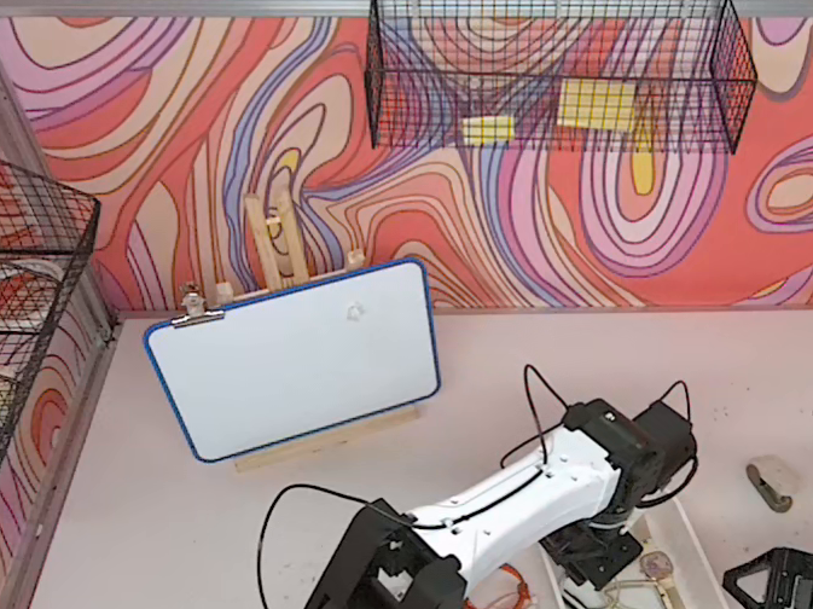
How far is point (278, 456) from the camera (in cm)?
103.9
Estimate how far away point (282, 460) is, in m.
1.049
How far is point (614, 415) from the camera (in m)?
0.732
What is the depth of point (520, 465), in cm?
66.8
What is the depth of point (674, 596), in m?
0.943
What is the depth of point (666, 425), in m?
0.798
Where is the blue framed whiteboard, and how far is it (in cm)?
(283, 364), 91.3 cm
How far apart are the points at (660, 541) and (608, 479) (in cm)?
33.8
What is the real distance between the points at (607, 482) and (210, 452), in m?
0.532
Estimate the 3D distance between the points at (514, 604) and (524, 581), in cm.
2.8
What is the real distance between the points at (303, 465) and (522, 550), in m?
0.472
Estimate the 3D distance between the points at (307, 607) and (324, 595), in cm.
2.1
